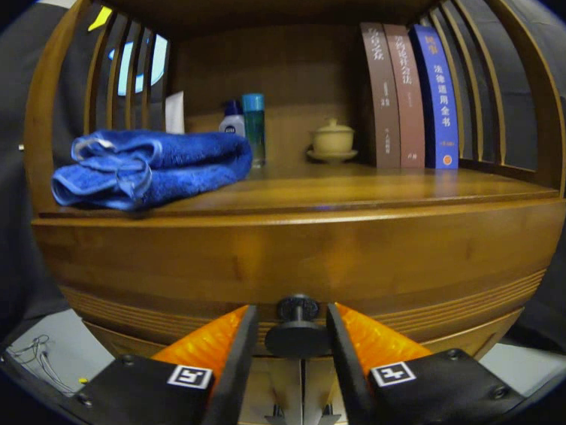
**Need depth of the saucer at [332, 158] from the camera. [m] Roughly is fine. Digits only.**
0.38

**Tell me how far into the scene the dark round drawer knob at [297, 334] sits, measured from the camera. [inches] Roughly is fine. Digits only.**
5

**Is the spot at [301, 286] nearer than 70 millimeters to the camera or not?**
no

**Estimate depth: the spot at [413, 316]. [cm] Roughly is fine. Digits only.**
15

